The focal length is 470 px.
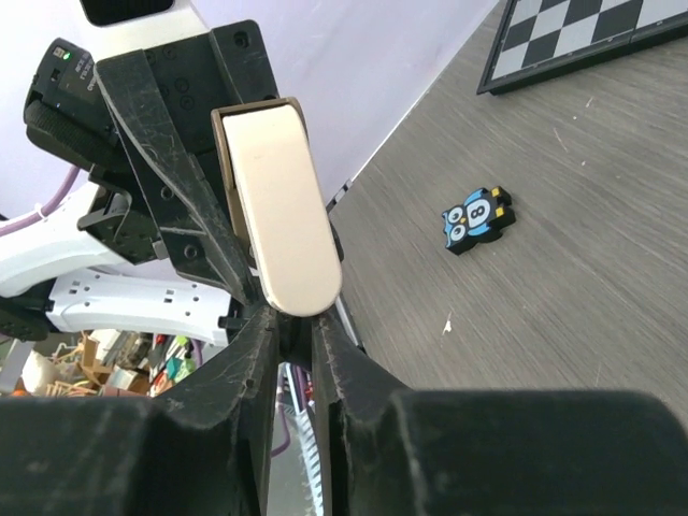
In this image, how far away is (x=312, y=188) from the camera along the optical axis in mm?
129

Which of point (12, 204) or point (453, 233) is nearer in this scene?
point (453, 233)

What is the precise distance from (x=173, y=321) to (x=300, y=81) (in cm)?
40.2

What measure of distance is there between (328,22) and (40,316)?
517 millimetres

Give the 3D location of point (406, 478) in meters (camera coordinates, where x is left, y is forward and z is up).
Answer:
(-0.005, 0.036, -0.017)

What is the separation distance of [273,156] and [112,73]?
0.11 meters

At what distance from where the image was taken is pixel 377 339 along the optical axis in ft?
1.74

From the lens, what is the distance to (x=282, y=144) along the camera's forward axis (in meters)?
0.13

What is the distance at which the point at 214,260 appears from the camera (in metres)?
0.20

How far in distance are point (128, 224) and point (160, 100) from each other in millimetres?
159

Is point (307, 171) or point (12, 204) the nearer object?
point (307, 171)

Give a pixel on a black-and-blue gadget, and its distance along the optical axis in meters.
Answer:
[476, 218], 0.468 meters

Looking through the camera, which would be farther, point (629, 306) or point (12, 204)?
point (12, 204)

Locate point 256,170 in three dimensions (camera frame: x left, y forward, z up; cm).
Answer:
(2.4, 12.5, 2.4)

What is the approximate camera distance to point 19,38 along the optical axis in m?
0.52

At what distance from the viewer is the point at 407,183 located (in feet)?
1.99

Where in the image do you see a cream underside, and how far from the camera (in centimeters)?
(282,215), 12.5 centimeters

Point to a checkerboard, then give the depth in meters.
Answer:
[605,32], 0.438 meters

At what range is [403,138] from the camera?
658 mm

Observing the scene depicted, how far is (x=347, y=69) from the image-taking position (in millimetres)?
684
